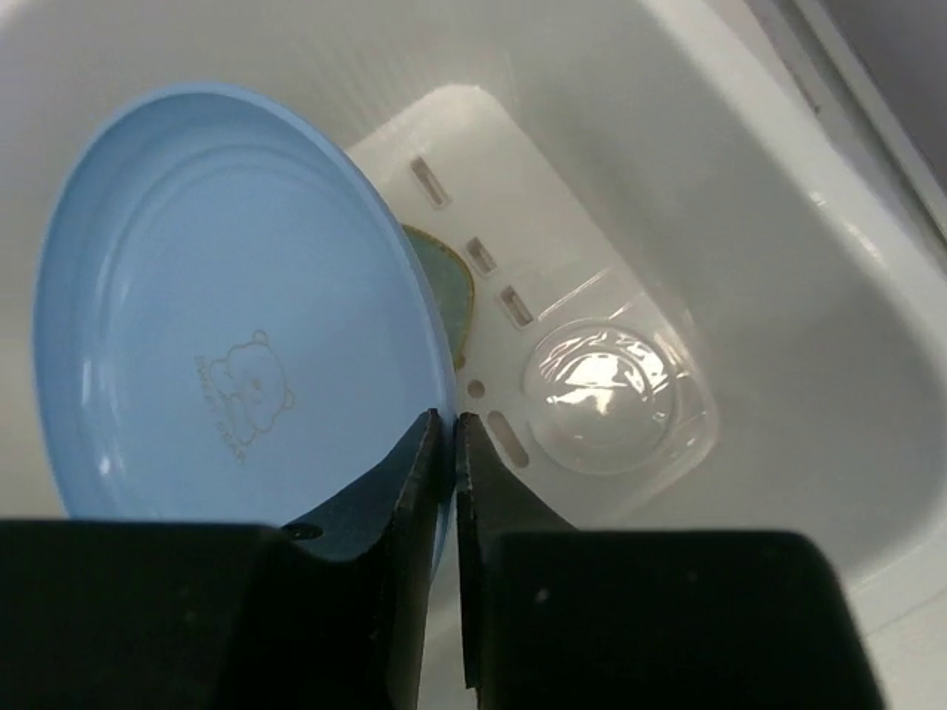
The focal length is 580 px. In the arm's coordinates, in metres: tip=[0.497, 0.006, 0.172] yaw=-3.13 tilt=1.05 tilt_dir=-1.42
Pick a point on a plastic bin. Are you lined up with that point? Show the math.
Plastic bin: pixel (708, 339)
Spot straight below the gripper: (529, 437)
Gap right in the picture ≈ 0.084 m
Gap up in the picture ≈ 0.044 m
Picture right, in the arm's axes = (cos(yaw), sin(yaw)) = (cos(-3.13), sin(-3.13)) = (-1.000, -0.012)
Picture up, in the arm's axes = (-sin(yaw), cos(yaw)) = (0.012, -1.000)
Move = gap right × picture right + gap up × picture up = 0.084 × (-1.000, -0.012) + 0.044 × (0.012, -1.000) = (-0.083, -0.045) m
Goal = tip + move = (0.497, 0.006) + (-0.083, -0.045) = (0.414, -0.039) m
Distance to move = √((-0.083)² + (-0.045)²) = 0.094 m
Lined up (within 0.02 m)? 0.094 ≥ 0.02, so no
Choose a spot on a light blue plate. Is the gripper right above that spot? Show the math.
Light blue plate: pixel (241, 346)
Spot straight below the gripper: (529, 437)
Gap right in the picture ≈ -0.079 m
Gap up in the picture ≈ 0.027 m
Picture right, in the arm's axes = (cos(yaw), sin(yaw)) = (cos(-3.13), sin(-3.13)) = (-1.000, -0.012)
Picture up, in the arm's axes = (-sin(yaw), cos(yaw)) = (0.012, -1.000)
Move = gap right × picture right + gap up × picture up = -0.079 × (-1.000, -0.012) + 0.027 × (0.012, -1.000) = (0.079, -0.026) m
Goal = tip + move = (0.497, 0.006) + (0.079, -0.026) = (0.576, -0.020) m
Distance to move = √(0.079² + (-0.026)²) = 0.083 m
Lined up (within 0.02 m)? 0.083 ≥ 0.02, so no
